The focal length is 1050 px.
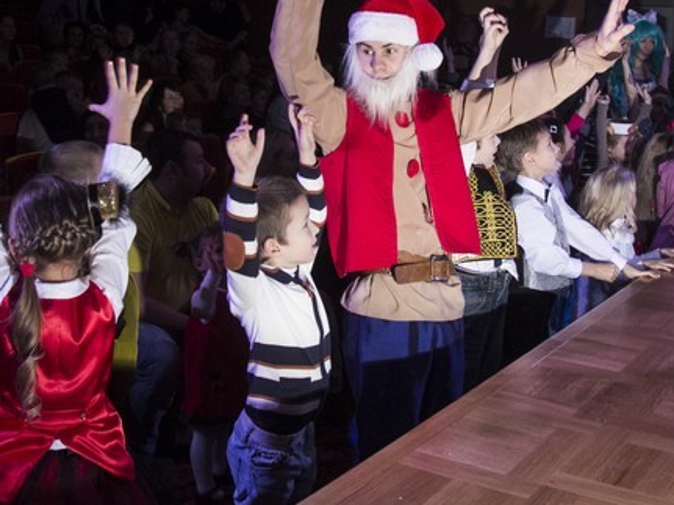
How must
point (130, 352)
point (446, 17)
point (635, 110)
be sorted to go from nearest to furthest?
point (130, 352), point (635, 110), point (446, 17)

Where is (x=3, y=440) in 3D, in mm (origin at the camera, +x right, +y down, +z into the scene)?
(-611, 346, 1897)

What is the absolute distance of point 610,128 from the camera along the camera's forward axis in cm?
498

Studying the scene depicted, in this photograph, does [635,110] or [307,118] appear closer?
[307,118]

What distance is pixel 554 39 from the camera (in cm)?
884

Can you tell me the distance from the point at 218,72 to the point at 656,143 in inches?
178

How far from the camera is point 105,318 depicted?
1941 mm

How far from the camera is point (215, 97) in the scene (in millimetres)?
6578

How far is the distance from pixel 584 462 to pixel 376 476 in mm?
380

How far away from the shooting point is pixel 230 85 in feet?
19.4

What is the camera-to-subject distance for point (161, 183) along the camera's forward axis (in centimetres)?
326

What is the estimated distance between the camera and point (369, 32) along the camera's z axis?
2398 millimetres

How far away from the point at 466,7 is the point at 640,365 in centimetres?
719

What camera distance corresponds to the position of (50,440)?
6.29ft

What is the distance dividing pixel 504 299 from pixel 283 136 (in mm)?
1666

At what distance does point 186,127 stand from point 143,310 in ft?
4.63

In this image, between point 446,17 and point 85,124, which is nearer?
point 85,124

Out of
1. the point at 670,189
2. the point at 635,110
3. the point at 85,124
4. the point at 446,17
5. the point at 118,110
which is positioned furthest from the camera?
the point at 446,17

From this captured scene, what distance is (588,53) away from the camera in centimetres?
236

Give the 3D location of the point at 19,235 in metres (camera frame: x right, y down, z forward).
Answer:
(-0.58, -0.03, 1.87)

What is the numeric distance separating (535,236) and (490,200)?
0.32 meters

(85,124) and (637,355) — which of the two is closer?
(637,355)

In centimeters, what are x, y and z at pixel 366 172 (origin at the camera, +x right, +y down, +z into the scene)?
(7, -18, 236)
